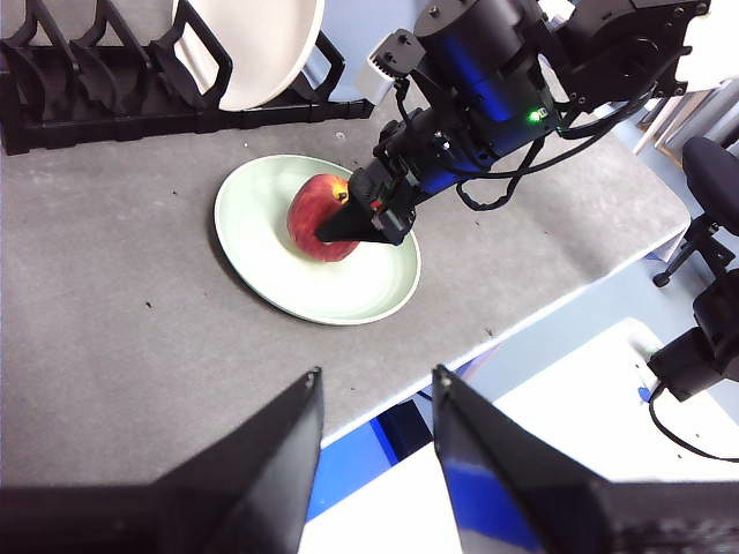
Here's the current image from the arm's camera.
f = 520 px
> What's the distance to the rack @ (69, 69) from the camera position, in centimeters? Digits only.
41.7
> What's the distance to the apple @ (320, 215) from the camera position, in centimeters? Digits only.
43.6
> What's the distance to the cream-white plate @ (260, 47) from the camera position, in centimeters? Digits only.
52.5
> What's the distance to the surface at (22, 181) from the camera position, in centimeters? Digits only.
41.3
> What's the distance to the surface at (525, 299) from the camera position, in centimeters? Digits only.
58.8
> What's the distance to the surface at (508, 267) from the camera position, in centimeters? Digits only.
61.0
